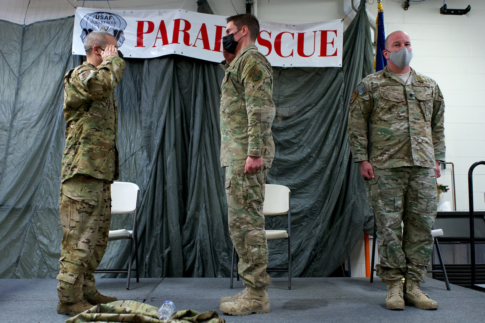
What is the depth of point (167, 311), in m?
1.502
